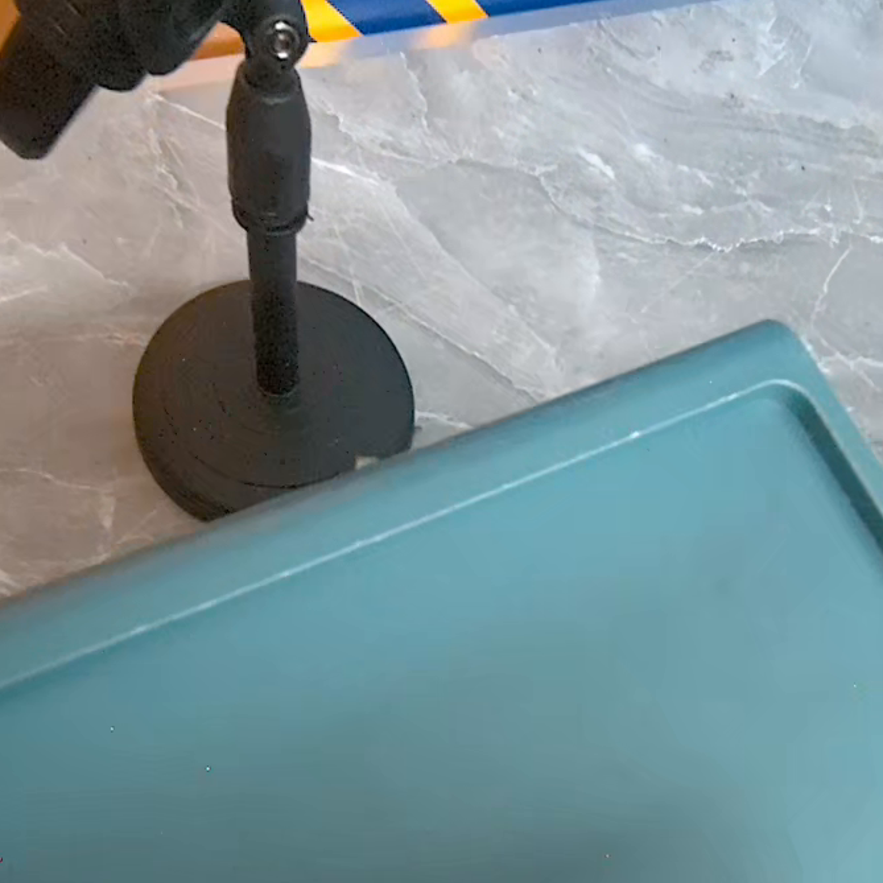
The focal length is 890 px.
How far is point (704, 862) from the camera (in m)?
0.121
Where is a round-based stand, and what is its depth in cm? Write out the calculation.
Location: (236, 446)
Edges: (136, 430), (391, 341)
Span in pixels = sqrt((391 - 136)**2 + (430 - 341)**2) = 270 px
Physical span ~ 11.0 cm
Distance = focal length * physical span / span in pixels = 890 * 11.0 / 270 = 36.3 cm
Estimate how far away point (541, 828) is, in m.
0.118
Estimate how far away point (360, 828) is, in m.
0.113
